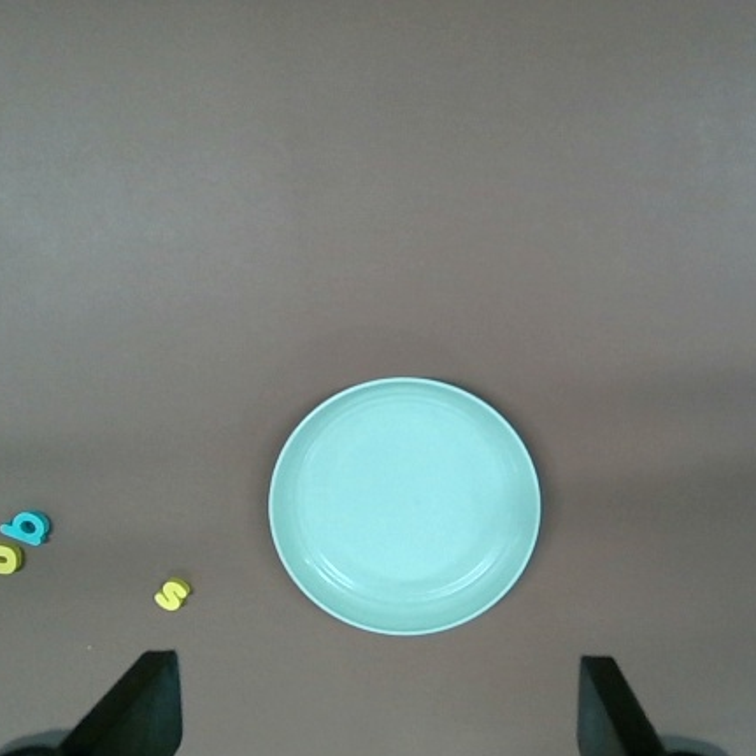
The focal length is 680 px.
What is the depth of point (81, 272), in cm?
48.2
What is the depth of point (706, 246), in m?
0.48
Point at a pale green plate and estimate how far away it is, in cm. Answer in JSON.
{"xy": [404, 507], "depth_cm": 51.6}
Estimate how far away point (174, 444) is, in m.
0.51
